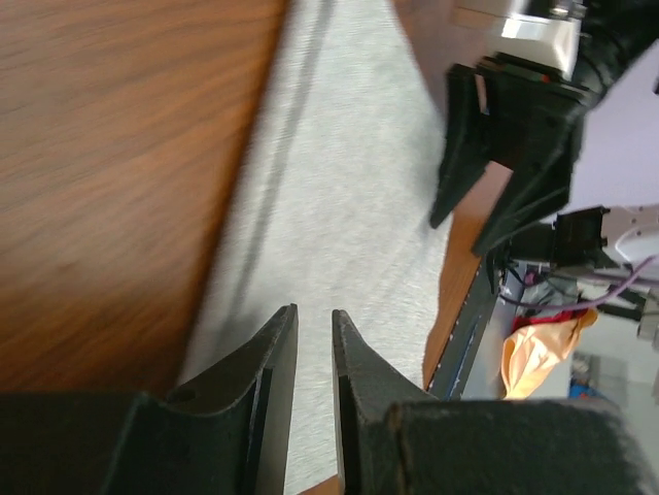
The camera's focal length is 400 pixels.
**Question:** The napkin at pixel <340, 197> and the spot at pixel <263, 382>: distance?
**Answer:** 13.7 cm

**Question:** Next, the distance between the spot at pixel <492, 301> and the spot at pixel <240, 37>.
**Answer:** 56.4 cm

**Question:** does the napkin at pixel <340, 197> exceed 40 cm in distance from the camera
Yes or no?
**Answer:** no

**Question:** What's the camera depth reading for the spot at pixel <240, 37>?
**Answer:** 14.3 cm

